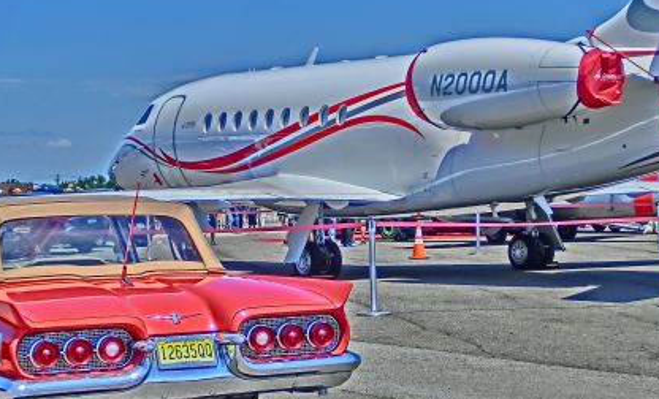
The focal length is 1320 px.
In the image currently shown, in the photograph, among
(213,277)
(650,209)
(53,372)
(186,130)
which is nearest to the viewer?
(53,372)

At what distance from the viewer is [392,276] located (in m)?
21.7

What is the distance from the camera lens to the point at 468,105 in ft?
66.1

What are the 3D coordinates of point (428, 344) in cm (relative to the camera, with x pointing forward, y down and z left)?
(1234, 135, -92)

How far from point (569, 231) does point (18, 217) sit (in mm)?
30497

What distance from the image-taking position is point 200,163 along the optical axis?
25.5 metres

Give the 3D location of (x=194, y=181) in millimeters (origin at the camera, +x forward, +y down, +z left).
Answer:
(25853, -358, 2664)

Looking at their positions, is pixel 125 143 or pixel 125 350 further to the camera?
pixel 125 143

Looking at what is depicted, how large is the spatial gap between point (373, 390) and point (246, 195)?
12.5 meters

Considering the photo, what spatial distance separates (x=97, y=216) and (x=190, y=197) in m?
13.4

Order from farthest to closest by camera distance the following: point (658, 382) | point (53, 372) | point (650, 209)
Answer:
point (650, 209) > point (658, 382) > point (53, 372)

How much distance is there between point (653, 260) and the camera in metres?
25.4

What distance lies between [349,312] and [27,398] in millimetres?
8943

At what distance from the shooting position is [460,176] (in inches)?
818

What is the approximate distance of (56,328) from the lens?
6637 mm

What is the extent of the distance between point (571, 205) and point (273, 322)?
88.4ft

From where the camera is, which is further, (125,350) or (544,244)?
(544,244)

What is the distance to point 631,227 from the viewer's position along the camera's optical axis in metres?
45.8

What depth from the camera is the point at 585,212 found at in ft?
115

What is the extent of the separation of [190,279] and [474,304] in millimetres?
8533

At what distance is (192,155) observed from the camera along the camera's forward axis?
2562 centimetres

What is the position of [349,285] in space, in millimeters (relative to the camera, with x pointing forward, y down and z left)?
(7719, 504, -115)

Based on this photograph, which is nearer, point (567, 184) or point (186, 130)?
point (567, 184)
